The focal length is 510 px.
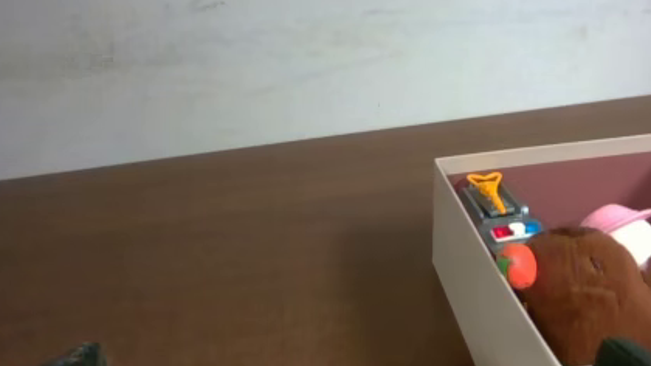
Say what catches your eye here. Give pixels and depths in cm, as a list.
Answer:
- pale wall [248,17]: 55.2 cm

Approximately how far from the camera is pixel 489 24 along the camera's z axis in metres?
0.59

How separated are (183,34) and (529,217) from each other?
41.1 cm

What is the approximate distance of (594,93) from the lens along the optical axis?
2.133ft

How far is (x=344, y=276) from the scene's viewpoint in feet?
1.29

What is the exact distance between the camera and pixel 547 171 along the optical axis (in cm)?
36.5

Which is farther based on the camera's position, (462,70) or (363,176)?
(462,70)

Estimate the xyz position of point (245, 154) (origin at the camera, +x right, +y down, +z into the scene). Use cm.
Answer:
(-9.4, -3.4, 60.5)

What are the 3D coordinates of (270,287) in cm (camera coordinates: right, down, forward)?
(-4.2, 8.1, 39.0)

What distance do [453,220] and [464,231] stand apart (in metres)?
0.02

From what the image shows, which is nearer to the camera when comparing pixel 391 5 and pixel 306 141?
pixel 391 5

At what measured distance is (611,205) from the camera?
1.166 ft

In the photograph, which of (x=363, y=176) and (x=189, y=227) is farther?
(x=363, y=176)

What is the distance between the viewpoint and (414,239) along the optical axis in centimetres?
42.5

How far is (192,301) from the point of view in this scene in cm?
38.4

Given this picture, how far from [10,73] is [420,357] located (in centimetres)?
50.7

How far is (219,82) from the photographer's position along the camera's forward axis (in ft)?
1.90

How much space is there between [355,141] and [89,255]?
0.31 m
